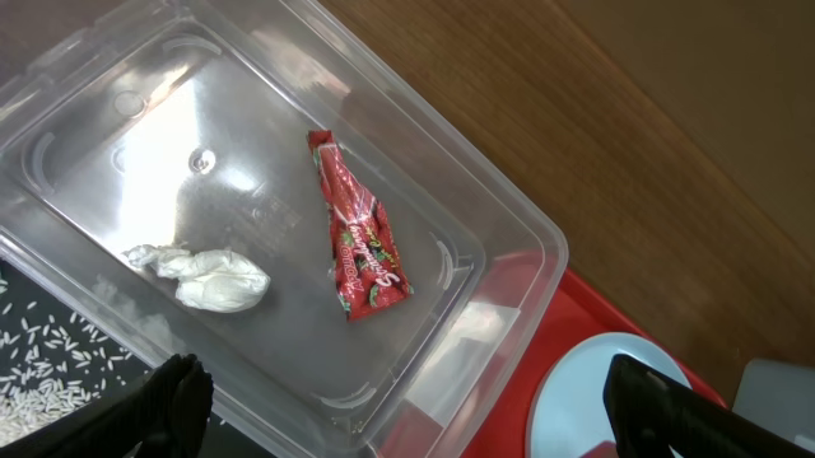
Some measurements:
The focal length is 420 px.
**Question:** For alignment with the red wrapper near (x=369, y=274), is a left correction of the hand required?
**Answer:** yep

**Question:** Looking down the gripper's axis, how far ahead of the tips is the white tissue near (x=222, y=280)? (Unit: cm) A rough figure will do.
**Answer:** About 14 centimeters, forward only.

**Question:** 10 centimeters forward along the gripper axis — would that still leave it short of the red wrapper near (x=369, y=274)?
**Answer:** yep

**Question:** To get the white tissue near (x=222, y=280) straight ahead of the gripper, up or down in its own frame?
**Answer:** You'd move down.

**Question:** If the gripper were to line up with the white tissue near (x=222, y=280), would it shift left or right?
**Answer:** I'd say left.

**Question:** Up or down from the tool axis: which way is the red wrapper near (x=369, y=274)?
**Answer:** Shift down.

